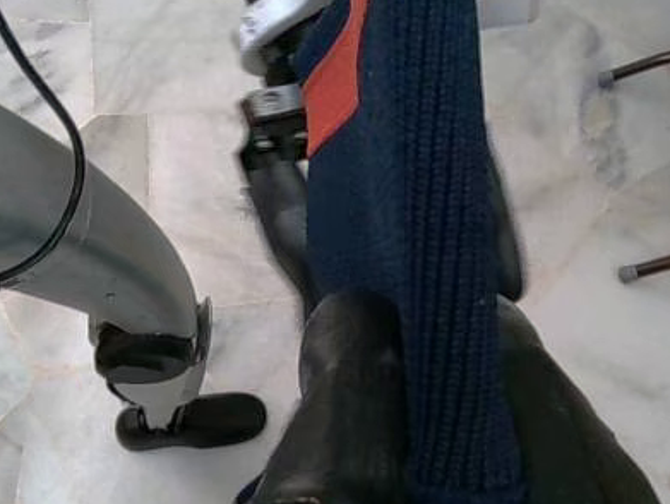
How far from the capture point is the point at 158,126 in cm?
109.9

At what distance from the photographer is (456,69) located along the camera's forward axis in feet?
0.21

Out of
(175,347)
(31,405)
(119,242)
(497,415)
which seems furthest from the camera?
(31,405)

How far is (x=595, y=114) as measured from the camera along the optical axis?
3.853 feet

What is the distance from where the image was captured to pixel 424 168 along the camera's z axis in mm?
63

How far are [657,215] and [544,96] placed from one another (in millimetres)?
280

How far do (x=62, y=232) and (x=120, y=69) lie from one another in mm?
843

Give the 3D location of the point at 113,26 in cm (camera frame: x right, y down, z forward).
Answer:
(-37.1, -37.7, 118.9)

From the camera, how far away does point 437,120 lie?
0.06 m

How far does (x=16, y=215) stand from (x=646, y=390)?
860 millimetres

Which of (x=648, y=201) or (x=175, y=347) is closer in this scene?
(x=175, y=347)

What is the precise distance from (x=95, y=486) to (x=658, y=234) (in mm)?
886

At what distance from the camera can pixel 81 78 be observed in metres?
1.13

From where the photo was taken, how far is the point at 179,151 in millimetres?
1078

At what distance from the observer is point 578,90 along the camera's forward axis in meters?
1.20

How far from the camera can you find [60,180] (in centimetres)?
38.5

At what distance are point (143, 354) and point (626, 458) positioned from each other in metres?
0.52

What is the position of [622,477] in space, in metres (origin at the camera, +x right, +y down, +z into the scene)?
(0.026, 0.020, 0.060)

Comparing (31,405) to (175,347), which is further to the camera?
(31,405)

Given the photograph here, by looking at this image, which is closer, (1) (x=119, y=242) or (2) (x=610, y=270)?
(1) (x=119, y=242)

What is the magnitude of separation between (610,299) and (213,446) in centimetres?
60.4

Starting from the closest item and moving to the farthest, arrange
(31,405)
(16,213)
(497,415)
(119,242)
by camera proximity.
(497,415) → (16,213) → (119,242) → (31,405)

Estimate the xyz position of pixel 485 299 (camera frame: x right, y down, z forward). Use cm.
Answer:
(1.4, 0.4, 6.2)
